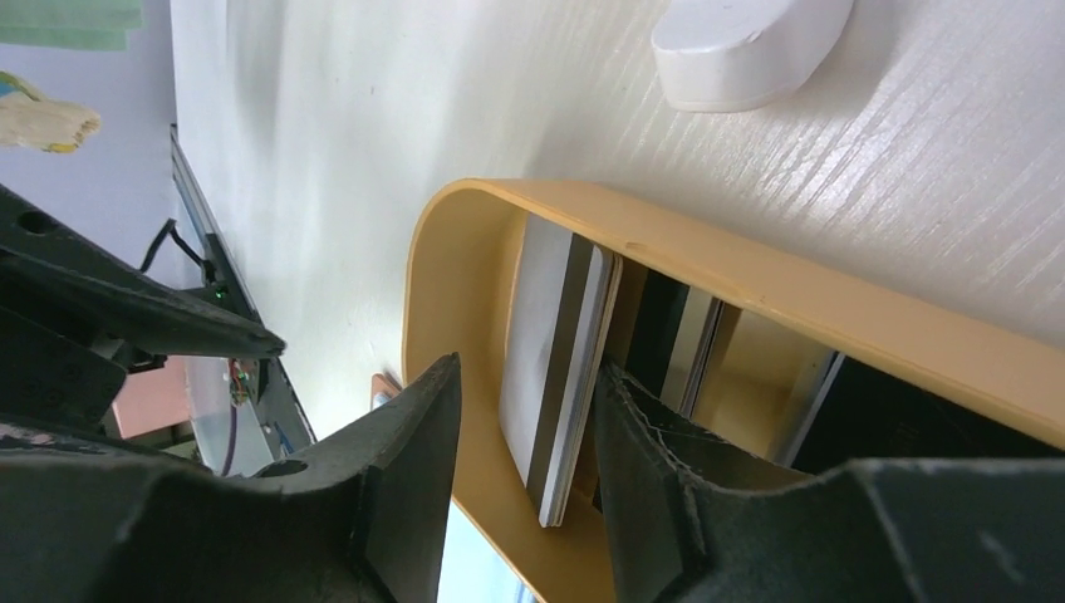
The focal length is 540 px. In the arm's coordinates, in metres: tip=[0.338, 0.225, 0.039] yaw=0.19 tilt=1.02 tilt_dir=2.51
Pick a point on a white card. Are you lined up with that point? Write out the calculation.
White card: pixel (551, 366)
Spot straight below the gripper: (539, 360)
Offset right in the image ≈ 0.006 m
Offset up in the image ≈ 0.000 m
Image right, in the arm's axes = (cos(yaw), sin(yaw)) = (cos(0.19), sin(0.19)) = (0.982, 0.189)
Image up, in the arm's axes = (-sin(yaw), cos(yaw)) = (-0.189, 0.982)
Move = offset right × image right + offset up × image up = 0.006 × (0.982, 0.189) + 0.000 × (-0.189, 0.982) = (0.006, 0.001) m
Goal = tip + move = (0.338, 0.225) + (0.006, 0.001) = (0.344, 0.226) m
Length of the move = √(0.006² + 0.001²) = 0.006 m
Lined up (within 0.02 m)? 0.006 < 0.02, so yes
